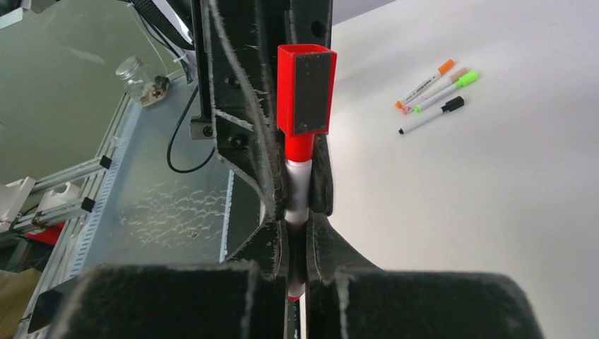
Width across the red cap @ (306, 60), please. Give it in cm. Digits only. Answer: 1.6
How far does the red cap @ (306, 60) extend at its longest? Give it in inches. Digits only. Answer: 1.4
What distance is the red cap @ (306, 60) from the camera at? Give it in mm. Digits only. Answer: 84
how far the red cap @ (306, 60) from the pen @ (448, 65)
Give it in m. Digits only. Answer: 0.507
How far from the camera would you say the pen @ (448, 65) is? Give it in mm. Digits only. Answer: 505
